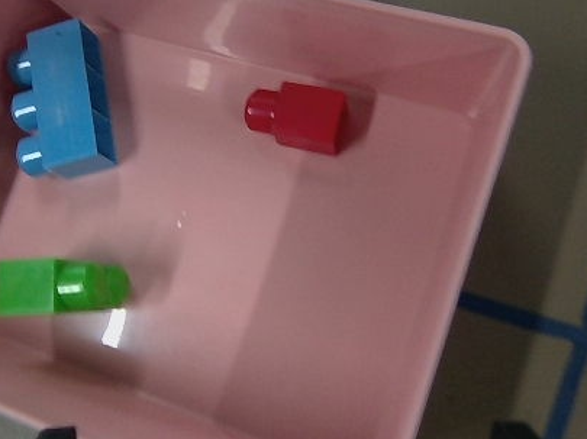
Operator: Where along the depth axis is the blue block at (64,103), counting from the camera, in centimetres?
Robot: around 42.8 cm
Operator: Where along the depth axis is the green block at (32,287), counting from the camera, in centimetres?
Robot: around 38.6 cm
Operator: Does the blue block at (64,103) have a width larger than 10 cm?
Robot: no
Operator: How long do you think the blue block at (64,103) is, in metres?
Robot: around 0.097 m
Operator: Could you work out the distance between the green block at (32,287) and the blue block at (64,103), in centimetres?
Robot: around 11.9 cm
